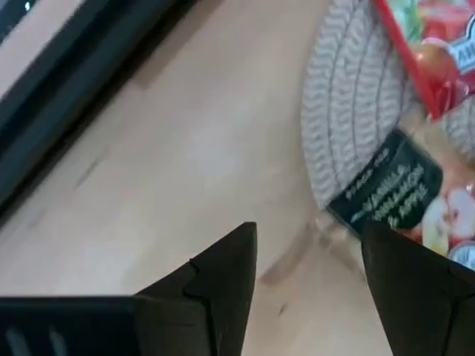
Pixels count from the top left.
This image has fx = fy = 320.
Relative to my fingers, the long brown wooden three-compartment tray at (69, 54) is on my left.
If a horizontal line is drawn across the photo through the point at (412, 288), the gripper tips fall above it.
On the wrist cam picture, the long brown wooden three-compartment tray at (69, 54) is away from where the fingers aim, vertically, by 5.9 cm up.
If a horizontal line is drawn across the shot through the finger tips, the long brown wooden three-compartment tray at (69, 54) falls above it.
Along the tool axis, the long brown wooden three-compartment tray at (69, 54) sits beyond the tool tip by 2.1 cm.
